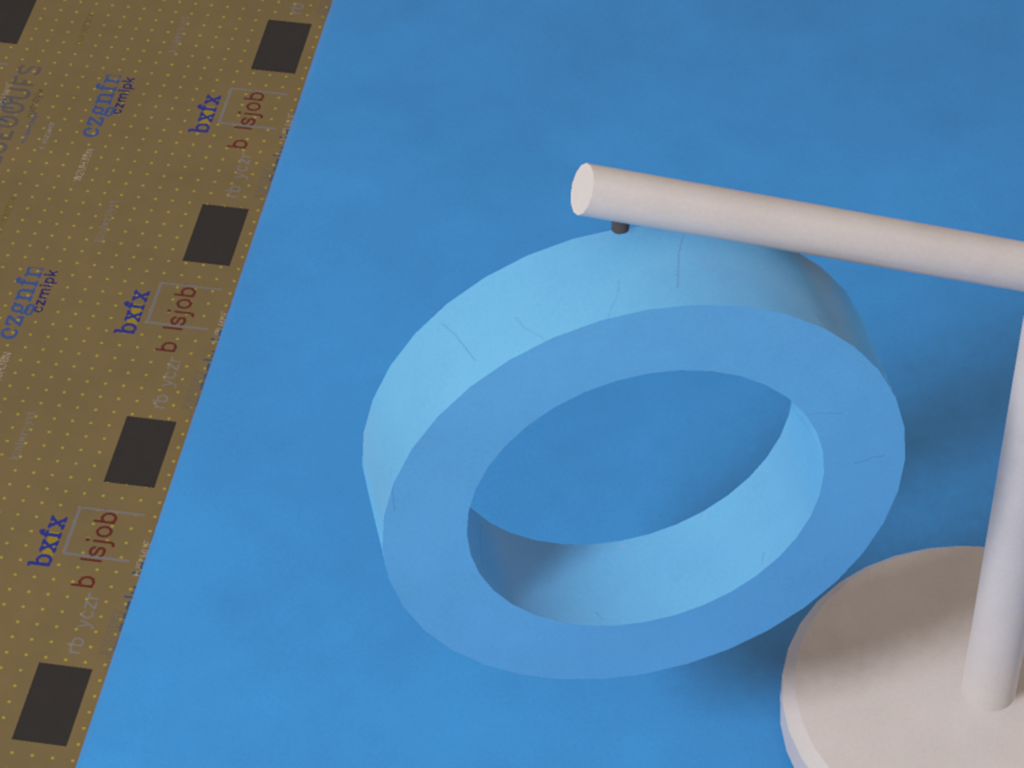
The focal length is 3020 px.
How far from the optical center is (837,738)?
0.724 meters

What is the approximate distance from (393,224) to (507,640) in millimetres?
252

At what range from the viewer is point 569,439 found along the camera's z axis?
2.670 feet

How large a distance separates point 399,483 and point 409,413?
14 millimetres

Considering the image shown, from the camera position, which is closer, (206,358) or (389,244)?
(389,244)

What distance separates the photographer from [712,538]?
2.170ft

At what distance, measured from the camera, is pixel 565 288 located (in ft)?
1.945

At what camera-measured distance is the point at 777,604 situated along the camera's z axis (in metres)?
0.657

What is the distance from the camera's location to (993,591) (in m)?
0.701

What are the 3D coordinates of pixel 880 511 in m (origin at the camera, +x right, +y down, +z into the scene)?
(0.078, 0.027, 0.642)

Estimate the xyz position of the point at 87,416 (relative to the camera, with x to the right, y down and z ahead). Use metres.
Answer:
(-0.293, 0.022, 2.081)

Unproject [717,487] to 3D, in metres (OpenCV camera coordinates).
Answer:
(0.055, 0.027, 0.801)

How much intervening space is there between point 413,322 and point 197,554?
0.103 meters

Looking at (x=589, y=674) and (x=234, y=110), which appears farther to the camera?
(x=234, y=110)

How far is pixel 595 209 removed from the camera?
59.0 cm

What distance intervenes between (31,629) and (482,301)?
4.560 ft

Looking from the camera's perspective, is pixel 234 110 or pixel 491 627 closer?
pixel 491 627

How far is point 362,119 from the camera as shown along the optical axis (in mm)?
908

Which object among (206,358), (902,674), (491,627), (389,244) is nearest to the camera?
(491,627)

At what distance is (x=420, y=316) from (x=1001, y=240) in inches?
10.03

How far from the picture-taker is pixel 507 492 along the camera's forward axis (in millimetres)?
800

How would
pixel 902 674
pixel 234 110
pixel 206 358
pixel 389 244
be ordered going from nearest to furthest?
pixel 902 674 → pixel 389 244 → pixel 206 358 → pixel 234 110

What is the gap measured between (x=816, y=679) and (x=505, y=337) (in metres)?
0.183
